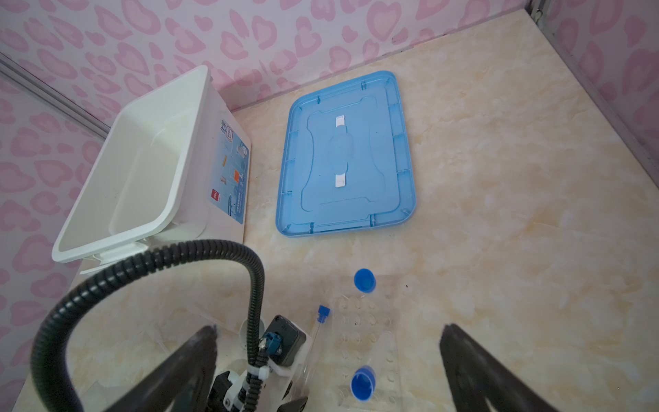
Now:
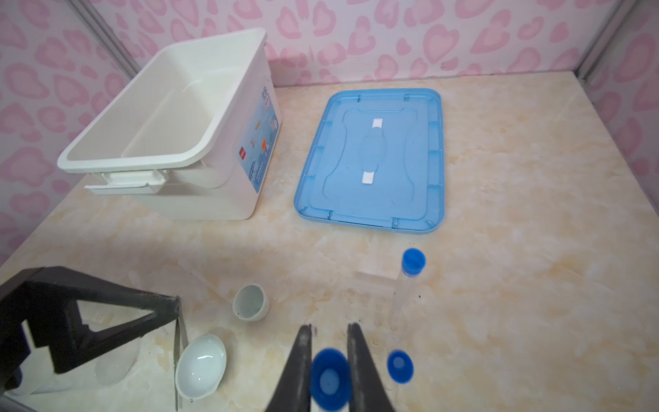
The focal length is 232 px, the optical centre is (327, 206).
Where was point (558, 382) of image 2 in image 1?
[546, 337]
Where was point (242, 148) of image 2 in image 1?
[213, 190]
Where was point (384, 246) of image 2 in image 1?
[367, 245]
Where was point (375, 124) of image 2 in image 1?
[338, 122]
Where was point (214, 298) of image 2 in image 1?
[225, 333]
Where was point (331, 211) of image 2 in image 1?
[312, 223]
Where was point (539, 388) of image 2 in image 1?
[529, 347]
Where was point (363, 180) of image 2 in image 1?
[337, 184]
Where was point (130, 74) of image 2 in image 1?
[103, 137]
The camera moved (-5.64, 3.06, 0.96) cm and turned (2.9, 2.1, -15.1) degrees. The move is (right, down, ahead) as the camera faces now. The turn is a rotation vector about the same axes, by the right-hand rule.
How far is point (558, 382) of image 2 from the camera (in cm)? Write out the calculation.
Same point in image 1: (546, 337)
Lens distortion: small, but non-square pixels can throw off triangulation
Estimated depth ≈ 23.8 cm
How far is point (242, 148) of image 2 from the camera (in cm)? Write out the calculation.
Same point in image 1: (213, 190)
Lens distortion: small
With the camera's turn undone = (213, 190) rotated by (-2.9, -2.1, 15.1) degrees = (210, 171)
Shift in x = 210 − 242 = -32 px
Pixels from centre = 210 − 327 = -117 px
Depth = (focal length × move right − pixels from centre × move ahead) ÷ shift = (232 × (-5.64) − (-117) × 0.96) ÷ (-32) = (-1308.48 − (-112.32)) ÷ (-32) = -1196.16 ÷ (-32) = 37.4 cm
